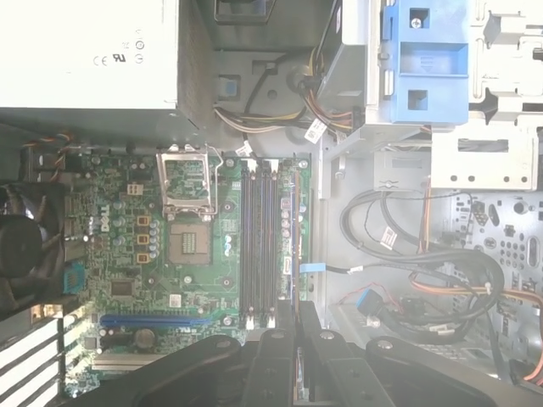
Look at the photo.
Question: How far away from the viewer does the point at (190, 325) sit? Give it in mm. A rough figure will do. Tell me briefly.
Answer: It's roughly 325 millimeters from the lens.

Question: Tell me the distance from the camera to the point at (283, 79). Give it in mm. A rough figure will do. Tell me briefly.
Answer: About 338 millimeters from the camera.

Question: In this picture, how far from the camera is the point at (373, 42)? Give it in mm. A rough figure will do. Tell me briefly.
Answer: About 180 millimeters from the camera.

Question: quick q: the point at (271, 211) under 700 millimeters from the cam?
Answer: Yes

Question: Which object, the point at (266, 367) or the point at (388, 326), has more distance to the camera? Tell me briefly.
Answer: The point at (388, 326) is further away.

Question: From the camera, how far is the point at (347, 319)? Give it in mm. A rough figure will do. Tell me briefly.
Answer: Looks like 305 millimeters.

